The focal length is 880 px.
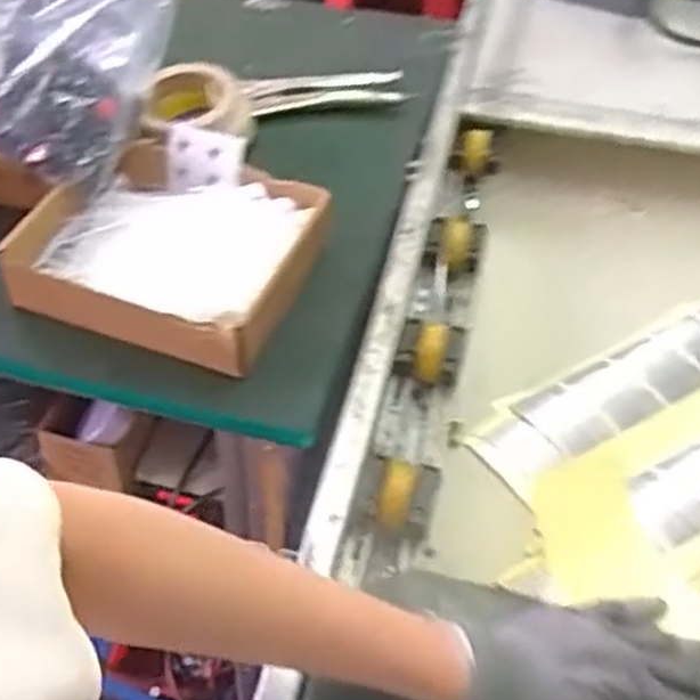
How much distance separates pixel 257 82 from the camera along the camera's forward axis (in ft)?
3.08

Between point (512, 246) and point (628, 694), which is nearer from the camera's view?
point (628, 694)

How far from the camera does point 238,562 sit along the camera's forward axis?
405mm

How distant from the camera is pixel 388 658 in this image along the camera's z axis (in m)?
0.43

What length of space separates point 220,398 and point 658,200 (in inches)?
22.81

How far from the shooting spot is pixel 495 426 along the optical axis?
29.73 inches

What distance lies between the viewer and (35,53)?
0.76 metres

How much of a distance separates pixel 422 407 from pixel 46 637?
46.5 cm

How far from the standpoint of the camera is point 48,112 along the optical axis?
71.9 centimetres

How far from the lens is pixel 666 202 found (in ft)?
3.23

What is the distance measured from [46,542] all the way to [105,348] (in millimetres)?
352

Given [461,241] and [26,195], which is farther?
[461,241]

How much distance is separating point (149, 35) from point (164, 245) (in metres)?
0.20

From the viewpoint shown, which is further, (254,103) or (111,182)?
(254,103)

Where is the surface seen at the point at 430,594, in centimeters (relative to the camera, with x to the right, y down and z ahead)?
(4.6, 14.9, 53.7)

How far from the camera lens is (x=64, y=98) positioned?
0.72 m

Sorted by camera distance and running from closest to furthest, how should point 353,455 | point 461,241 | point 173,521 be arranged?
point 173,521 → point 353,455 → point 461,241

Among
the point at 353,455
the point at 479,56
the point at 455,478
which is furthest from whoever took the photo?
the point at 479,56

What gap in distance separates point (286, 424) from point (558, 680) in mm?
264

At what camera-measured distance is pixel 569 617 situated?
1.618ft

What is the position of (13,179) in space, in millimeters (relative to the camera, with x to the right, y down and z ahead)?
(-300, -150, 753)

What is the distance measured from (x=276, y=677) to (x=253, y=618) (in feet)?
0.33

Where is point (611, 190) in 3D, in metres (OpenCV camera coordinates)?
(0.275, -0.169, 0.983)
